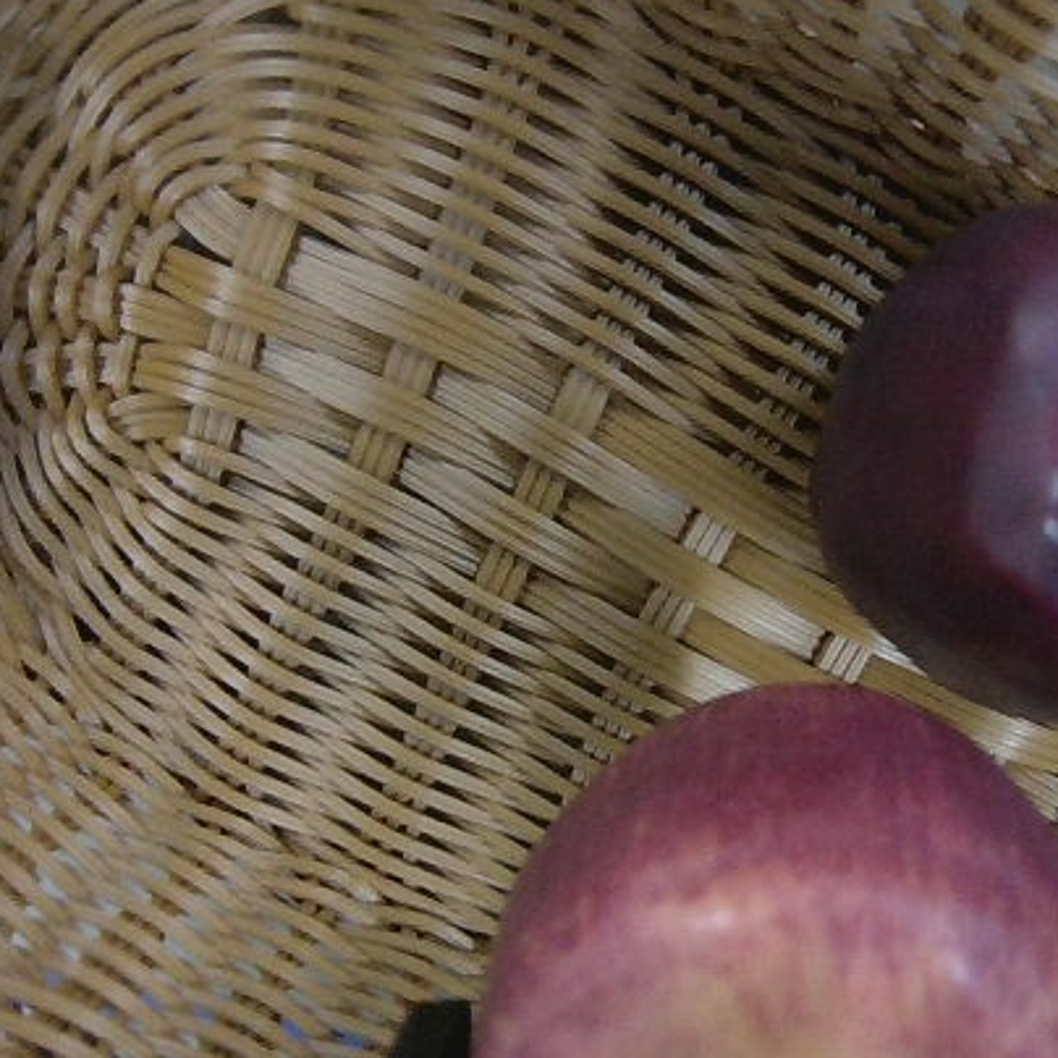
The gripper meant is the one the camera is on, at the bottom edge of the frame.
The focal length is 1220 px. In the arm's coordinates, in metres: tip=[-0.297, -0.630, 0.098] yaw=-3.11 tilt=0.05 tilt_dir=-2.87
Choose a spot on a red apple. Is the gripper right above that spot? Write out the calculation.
Red apple: pixel (810, 983)
Going straight down, the gripper lands at: (745, 851)
Gap right in the image ≈ -0.003 m
Gap up in the image ≈ 0.025 m (measured parallel to the ground, though from here the point appears below the landing spot)
Image right, in the arm's axes = (cos(yaw), sin(yaw)) = (cos(-3.11), sin(-3.11)) = (-1.000, -0.032)
Image up, in the arm's axes = (-sin(yaw), cos(yaw)) = (0.032, -1.000)
Move = gap right * image right + gap up * image up = -0.003 * (-1.000, -0.032) + 0.025 * (0.032, -1.000) = (0.004, -0.025) m
New position = tip + move = (-0.297, -0.630) + (0.004, -0.025) = (-0.293, -0.655) m
Distance to move = sqrt(0.004^2 + (-0.025)^2) = 0.025 m
Lined up (within 0.02 m)? 0.025 >= 0.02, so no
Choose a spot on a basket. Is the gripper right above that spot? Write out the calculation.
Basket: pixel (349, 341)
Going straight down, the gripper lands at: (745, 851)
Gap right in the image ≈ -0.071 m
Gap up in the image ≈ 0.099 m
Image right, in the arm's axes = (cos(yaw), sin(yaw)) = (cos(-3.11), sin(-3.11)) = (-1.000, -0.032)
Image up, in the arm's axes = (-sin(yaw), cos(yaw)) = (0.032, -1.000)
Move = gap right * image right + gap up * image up = -0.071 * (-1.000, -0.032) + 0.099 * (0.032, -1.000) = (0.074, -0.097) m
New position = tip + move = (-0.297, -0.630) + (0.074, -0.097) = (-0.223, -0.727) m
Distance to move = sqrt(0.074^2 + (-0.097)^2) = 0.122 m
Lined up (within 0.02 m)? 0.122 >= 0.02, so no
